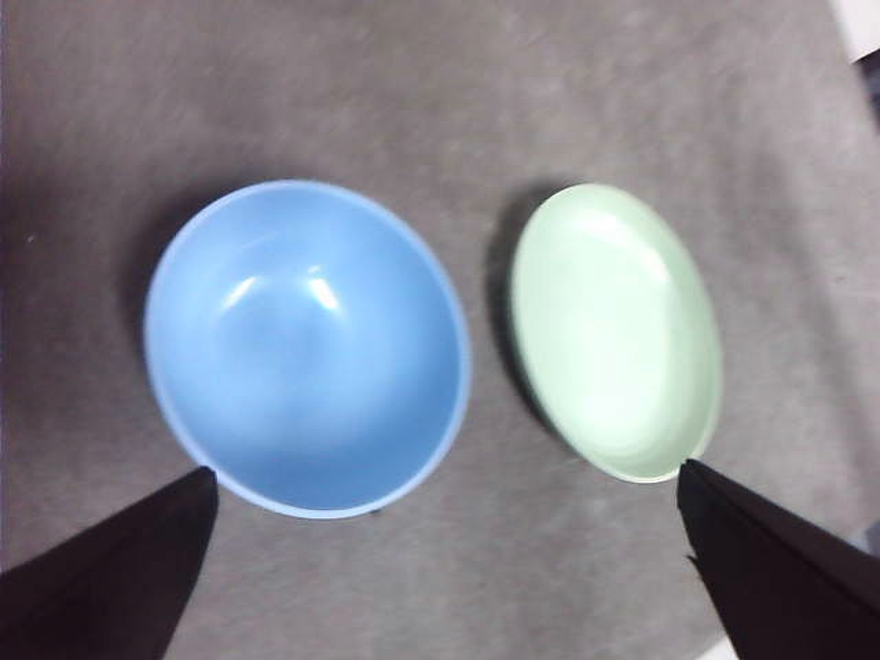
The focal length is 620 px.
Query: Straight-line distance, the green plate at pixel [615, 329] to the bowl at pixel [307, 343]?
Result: 9.0 inches
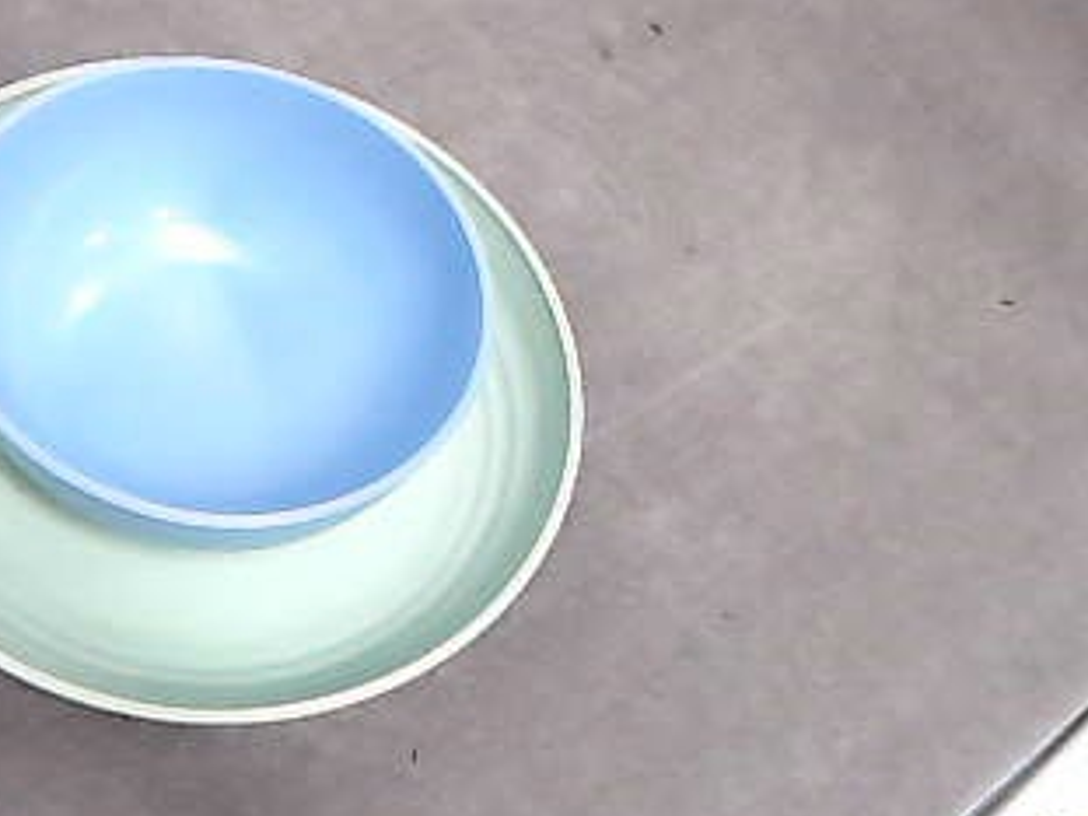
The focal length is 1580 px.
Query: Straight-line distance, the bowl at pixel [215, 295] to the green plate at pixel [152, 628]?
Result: 4.0 inches
